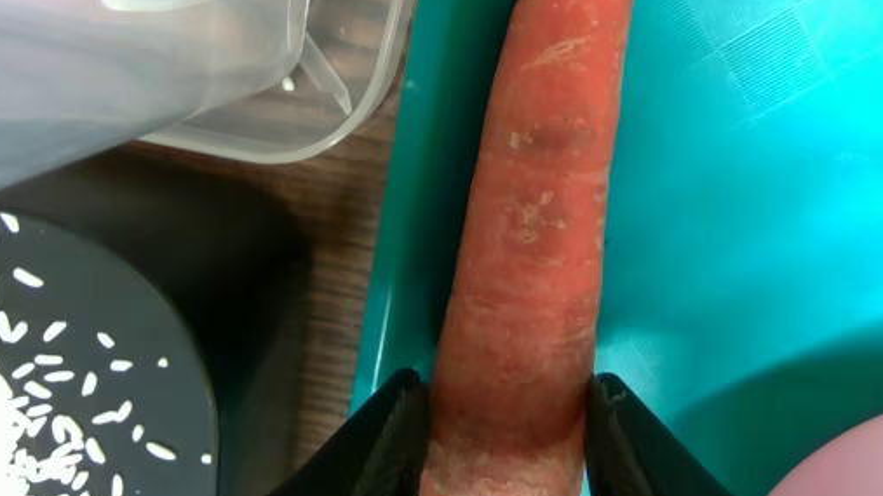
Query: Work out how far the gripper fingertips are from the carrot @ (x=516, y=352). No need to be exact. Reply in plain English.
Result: Measured at the fingertips, my distance to the carrot @ (x=516, y=352) is 2 centimetres.
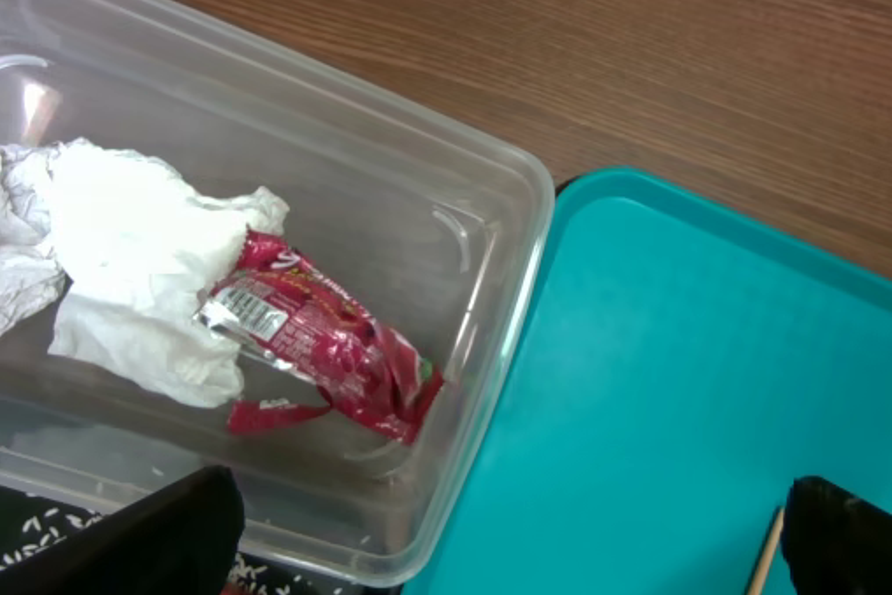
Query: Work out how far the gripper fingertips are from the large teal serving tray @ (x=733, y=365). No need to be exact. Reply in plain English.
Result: Measured at the fingertips, my distance to the large teal serving tray @ (x=733, y=365) is 30 centimetres.
